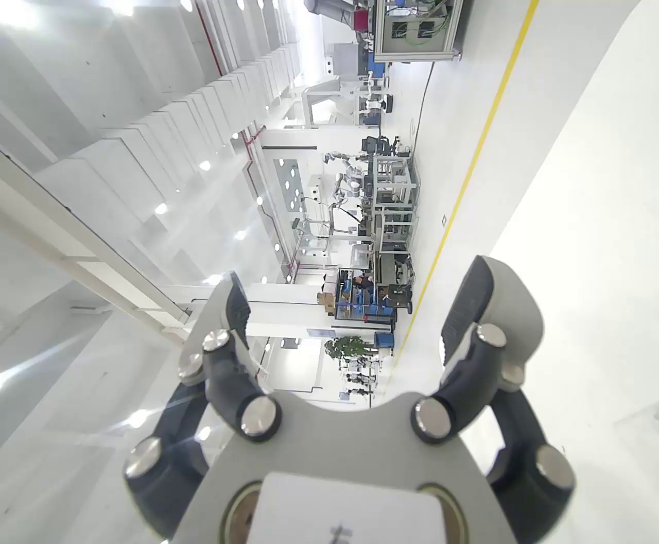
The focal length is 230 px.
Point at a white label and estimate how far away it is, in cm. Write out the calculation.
Position in the image: (296, 509)
Endpoints: (256, 508), (440, 508)
Apparent size = 440 - 256 = 184 px
Real size ~ 3.5 cm
Depth = focal length * real size / apparent size = 230 * 3.5 / 184 = 4.4 cm
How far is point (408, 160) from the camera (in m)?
4.62
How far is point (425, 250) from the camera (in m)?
3.53
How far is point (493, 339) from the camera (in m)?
0.07
